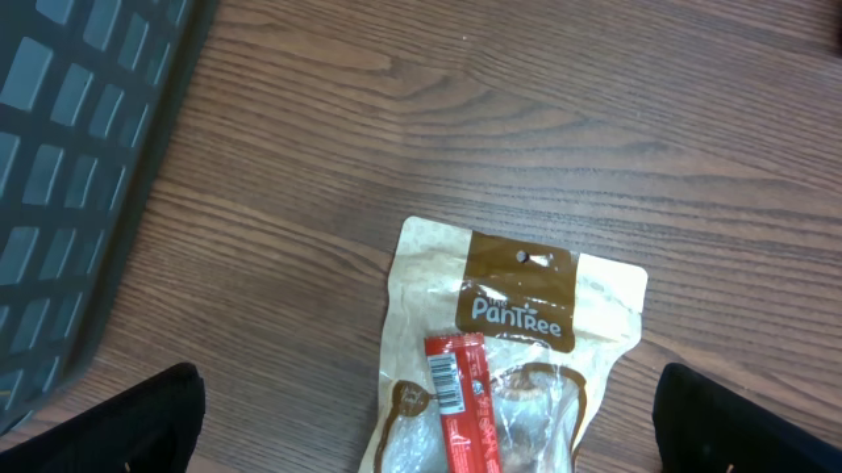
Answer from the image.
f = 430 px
- how far in front of the tool tip is the snack pouch near [550, 300], along the approach
Report lengths in cm. Leave out the unit.
= 14.4
- how much left or right till im lined up with the snack pouch near [550, 300]
Report lengths in cm.
= right 7.7
